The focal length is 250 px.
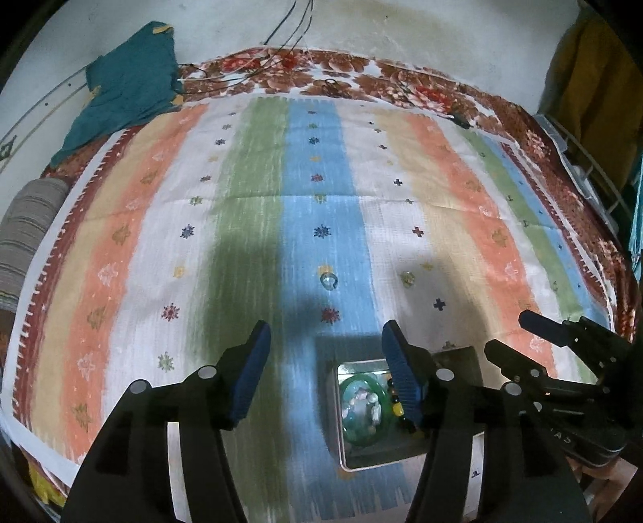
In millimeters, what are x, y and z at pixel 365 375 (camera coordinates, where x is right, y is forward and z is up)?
(40, 231, -112)

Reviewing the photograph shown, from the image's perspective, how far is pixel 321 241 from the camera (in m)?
0.32

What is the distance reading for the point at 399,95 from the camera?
0.63 metres

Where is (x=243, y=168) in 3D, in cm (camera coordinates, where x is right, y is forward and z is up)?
(-13.9, 37.9, 16.4)

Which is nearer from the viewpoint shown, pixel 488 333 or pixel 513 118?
pixel 488 333

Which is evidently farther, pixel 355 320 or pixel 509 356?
pixel 355 320

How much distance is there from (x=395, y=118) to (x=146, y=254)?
629mm

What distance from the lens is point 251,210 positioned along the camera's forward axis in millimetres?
333

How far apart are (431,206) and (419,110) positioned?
1.504 feet

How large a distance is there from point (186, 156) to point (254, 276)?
11.94 inches

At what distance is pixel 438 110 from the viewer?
64.2cm

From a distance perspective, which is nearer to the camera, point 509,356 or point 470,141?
point 509,356

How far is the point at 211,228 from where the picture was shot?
1.008ft

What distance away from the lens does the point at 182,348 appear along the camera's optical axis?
0.729 feet

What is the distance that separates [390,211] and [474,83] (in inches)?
38.48

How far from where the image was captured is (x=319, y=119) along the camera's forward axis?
49.1 cm

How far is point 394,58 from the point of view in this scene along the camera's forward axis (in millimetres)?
677

